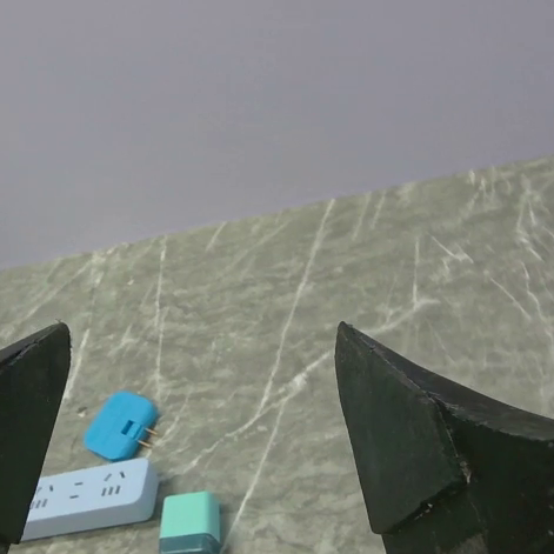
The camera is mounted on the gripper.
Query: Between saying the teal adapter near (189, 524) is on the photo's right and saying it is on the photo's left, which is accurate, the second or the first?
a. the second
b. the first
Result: a. the second
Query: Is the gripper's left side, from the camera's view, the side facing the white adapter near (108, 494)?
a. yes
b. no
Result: a. yes
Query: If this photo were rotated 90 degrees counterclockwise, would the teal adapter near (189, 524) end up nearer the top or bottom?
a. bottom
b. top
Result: a. bottom
